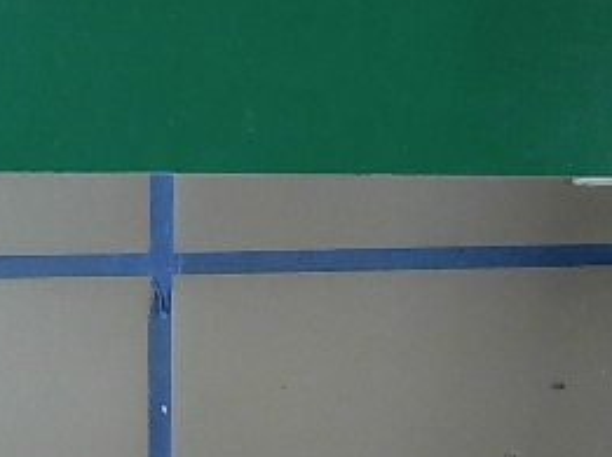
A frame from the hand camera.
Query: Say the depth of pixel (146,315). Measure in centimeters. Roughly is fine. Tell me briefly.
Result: The camera is separated from pixel (146,315) by 47 cm.
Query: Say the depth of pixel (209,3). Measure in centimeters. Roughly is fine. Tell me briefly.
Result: The camera is separated from pixel (209,3) by 36 cm.
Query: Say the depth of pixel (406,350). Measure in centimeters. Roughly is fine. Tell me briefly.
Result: The camera is separated from pixel (406,350) by 49 cm.
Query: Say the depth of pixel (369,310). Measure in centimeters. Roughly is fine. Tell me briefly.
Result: The camera is separated from pixel (369,310) by 48 cm.
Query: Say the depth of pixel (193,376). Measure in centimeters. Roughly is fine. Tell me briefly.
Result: The camera is separated from pixel (193,376) by 48 cm.
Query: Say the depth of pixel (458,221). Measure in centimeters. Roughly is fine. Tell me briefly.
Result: The camera is separated from pixel (458,221) by 48 cm.
